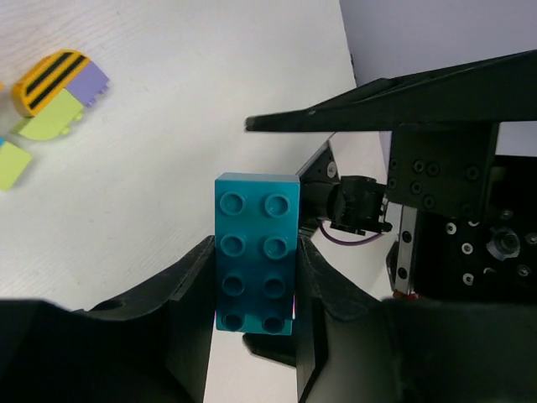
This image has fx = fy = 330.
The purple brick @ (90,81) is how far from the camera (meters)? 0.258 m
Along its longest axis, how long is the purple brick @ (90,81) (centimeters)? 3.0 cm
